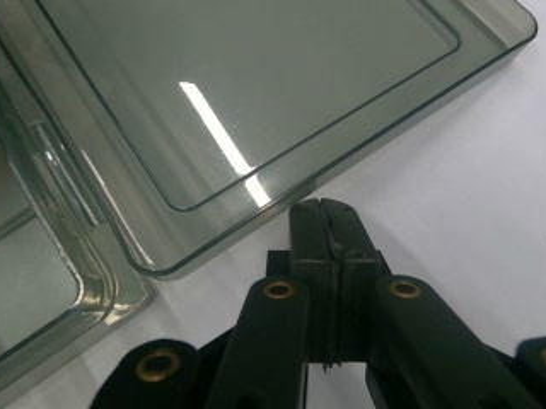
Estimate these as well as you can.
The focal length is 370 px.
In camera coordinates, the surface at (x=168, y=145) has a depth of 12.3 centimeters.
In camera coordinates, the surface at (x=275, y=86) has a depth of 12.6 centimeters.
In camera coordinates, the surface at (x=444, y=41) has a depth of 12.5 centimeters.
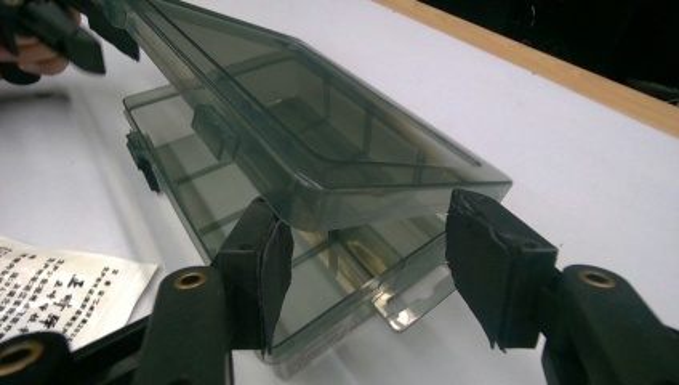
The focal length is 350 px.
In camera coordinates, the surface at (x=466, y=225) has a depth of 8.5 centimeters.
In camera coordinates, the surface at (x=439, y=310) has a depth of 17.3 centimeters.
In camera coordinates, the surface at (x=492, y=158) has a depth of 25.3 centimeters.
